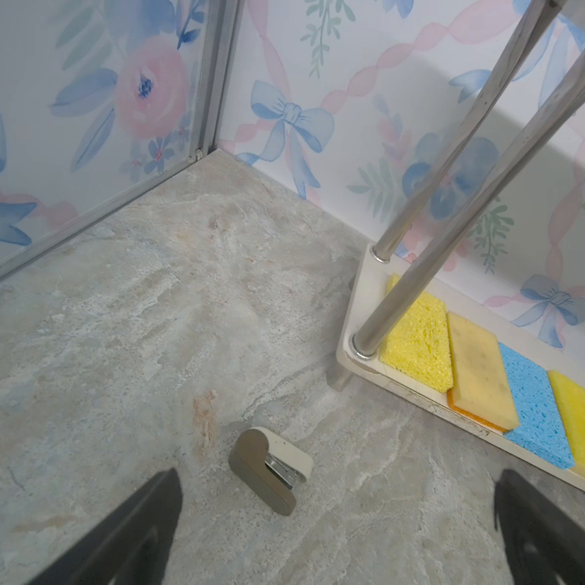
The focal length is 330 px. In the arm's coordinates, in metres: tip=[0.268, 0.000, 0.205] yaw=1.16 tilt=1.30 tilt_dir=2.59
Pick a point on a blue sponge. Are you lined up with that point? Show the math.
Blue sponge: pixel (537, 435)
Spot straight below the gripper: below the picture
Gap right in the picture ≈ 0.281 m
Gap up in the picture ≈ 0.115 m
Picture right, in the arm's axes = (cos(yaw), sin(yaw)) = (cos(1.16), sin(1.16)) = (0.399, 0.917)
Picture up, in the arm's axes = (-sin(yaw), cos(yaw)) = (-0.917, 0.399)
Move = gap right * picture right + gap up * picture up = 0.281 * (0.399, 0.917) + 0.115 * (-0.917, 0.399) = (0.007, 0.304) m
Goal = tip + move = (0.268, 0.000) + (0.007, 0.304) = (0.275, 0.304) m
Length of the move = sqrt(0.007^2 + 0.304^2) = 0.304 m
Lined up (within 0.02 m)? 0.304 >= 0.02, so no
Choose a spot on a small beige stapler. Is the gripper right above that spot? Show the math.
Small beige stapler: pixel (267, 461)
Spot straight below the gripper: below the picture
Gap right in the picture ≈ 0.025 m
Gap up in the picture ≈ 0.072 m
Picture right, in the arm's axes = (cos(yaw), sin(yaw)) = (cos(1.16), sin(1.16)) = (0.399, 0.917)
Picture up, in the arm's axes = (-sin(yaw), cos(yaw)) = (-0.917, 0.399)
Move = gap right * picture right + gap up * picture up = 0.025 * (0.399, 0.917) + 0.072 * (-0.917, 0.399) = (-0.056, 0.052) m
Goal = tip + move = (0.268, 0.000) + (-0.056, 0.052) = (0.212, 0.052) m
Length of the move = sqrt((-0.056)^2 + 0.052^2) = 0.076 m
Lined up (within 0.02 m)? 0.076 >= 0.02, so no
